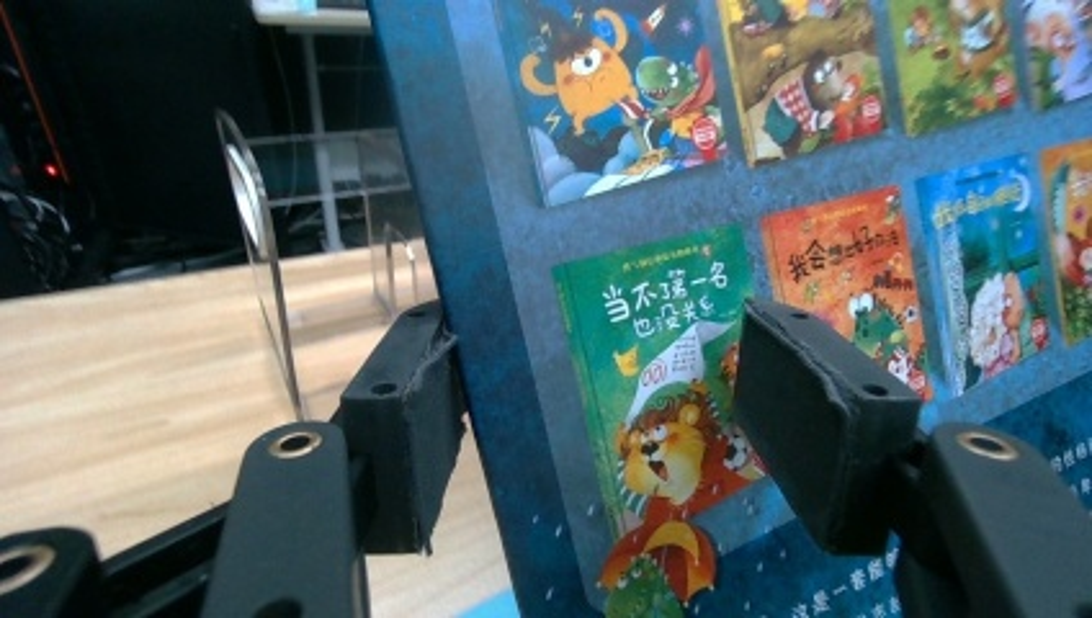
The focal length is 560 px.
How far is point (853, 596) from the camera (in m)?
0.107
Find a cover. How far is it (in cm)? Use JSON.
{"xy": [1067, 160], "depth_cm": 14.5}
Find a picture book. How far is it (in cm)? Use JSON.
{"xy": [840, 263], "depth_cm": 10.4}
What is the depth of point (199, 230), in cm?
163.3
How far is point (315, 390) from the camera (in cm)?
33.1
